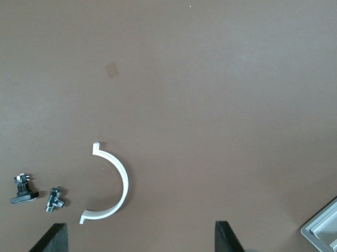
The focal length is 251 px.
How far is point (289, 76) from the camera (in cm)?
53.4
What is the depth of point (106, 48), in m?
0.55
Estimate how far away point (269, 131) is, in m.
0.55
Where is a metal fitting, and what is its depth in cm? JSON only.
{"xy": [56, 198], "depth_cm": 57.7}
